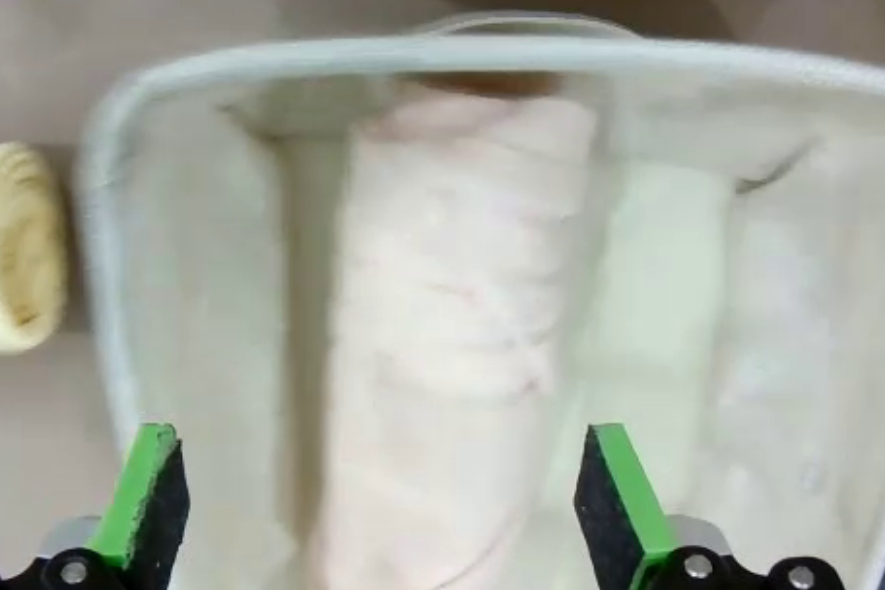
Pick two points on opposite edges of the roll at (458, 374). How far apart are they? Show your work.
True span: about 7.3 cm
Edge pixels: (328, 357), (555, 388)
Span in pixels = sqrt((555 - 328)^2 + (388 - 357)^2) = 229 px
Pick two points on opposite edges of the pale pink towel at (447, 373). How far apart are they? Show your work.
True span: about 7.4 cm
Edge pixels: (326, 359), (555, 387)
Span in pixels = sqrt((555 - 326)^2 + (387 - 359)^2) = 231 px
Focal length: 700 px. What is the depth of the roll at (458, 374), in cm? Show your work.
Depth = focal length * true span / span in pixels = 700 * 7.3 / 229 = 22.3 cm
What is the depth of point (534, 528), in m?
0.30
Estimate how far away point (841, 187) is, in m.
0.21
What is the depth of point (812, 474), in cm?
22.6
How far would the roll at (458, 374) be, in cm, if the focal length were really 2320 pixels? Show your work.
Depth = focal length * true span / span in pixels = 2320 * 7.3 / 229 = 74.0 cm
